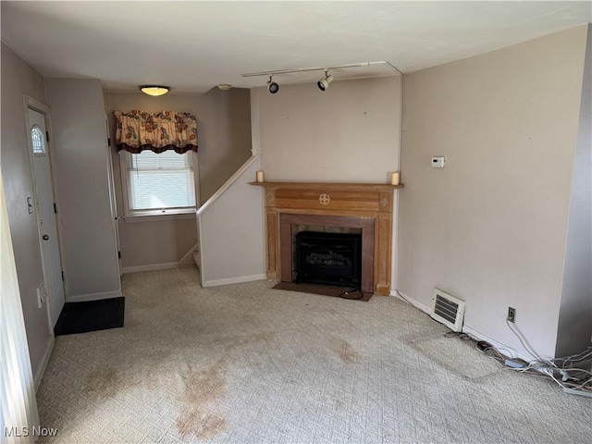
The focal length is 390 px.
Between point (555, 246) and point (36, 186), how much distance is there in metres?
3.96

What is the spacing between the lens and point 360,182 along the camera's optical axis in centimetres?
428

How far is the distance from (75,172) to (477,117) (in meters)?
3.83

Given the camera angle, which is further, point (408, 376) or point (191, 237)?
point (191, 237)

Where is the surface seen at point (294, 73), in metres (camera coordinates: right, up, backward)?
(-0.01, 1.42, -3.76)

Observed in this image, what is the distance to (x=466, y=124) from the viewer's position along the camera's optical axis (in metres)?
3.18

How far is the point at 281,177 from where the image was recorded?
4.62m

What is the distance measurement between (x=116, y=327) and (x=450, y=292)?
3042mm

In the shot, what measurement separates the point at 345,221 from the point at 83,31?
296cm

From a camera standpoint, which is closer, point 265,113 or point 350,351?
point 350,351

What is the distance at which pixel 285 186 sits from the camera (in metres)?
4.51

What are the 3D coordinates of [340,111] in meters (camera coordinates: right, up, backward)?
(0.48, 1.19, -4.23)

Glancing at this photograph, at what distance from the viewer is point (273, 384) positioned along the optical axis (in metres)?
2.66

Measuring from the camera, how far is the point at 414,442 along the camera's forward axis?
2.11 metres

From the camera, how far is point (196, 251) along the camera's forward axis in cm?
557

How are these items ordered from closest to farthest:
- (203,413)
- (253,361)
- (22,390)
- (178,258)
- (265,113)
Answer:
(22,390) → (203,413) → (253,361) → (265,113) → (178,258)

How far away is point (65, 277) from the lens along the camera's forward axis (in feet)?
13.6

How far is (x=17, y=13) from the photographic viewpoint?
2.07 metres

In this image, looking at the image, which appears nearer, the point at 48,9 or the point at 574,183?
the point at 48,9

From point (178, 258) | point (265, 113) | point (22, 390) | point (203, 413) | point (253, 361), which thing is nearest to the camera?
point (22, 390)

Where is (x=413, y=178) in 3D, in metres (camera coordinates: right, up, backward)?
(1.16, 0.43, -3.90)

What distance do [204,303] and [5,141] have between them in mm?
2321

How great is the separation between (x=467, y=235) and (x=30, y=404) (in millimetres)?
3199
